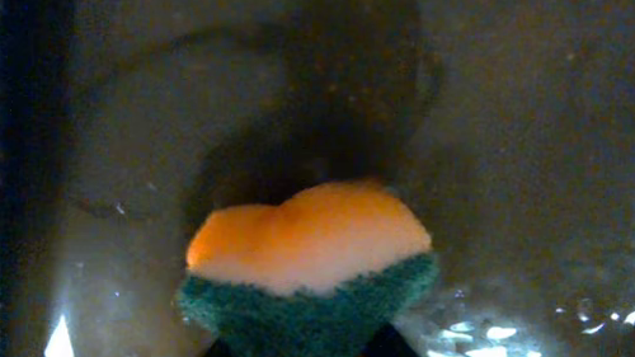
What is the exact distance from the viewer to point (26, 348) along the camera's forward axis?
0.362ft

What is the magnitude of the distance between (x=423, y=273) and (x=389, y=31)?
5.0cm

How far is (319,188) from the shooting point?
91 mm

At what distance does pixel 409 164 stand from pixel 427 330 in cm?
4.4

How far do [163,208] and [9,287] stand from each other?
4.9 cm

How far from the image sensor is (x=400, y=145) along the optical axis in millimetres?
91

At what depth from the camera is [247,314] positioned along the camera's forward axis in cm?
7.7

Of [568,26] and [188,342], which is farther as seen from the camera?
[188,342]

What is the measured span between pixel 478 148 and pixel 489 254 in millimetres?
26

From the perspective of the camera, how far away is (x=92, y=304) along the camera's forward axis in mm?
106

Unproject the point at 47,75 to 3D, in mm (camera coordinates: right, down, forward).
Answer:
(-60, -23, 90)

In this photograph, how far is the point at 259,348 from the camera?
0.255ft

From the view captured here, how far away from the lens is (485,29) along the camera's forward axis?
0.085m

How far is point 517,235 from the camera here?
95 mm

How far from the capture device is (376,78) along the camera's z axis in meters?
0.087

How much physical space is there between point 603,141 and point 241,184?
0.265ft

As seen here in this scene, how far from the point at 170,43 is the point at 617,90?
9.5 centimetres

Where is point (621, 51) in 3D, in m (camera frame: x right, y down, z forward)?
(0.063, -0.026, 0.085)

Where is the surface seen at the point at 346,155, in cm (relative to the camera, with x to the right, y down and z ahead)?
(0.6, -0.5, 9.2)
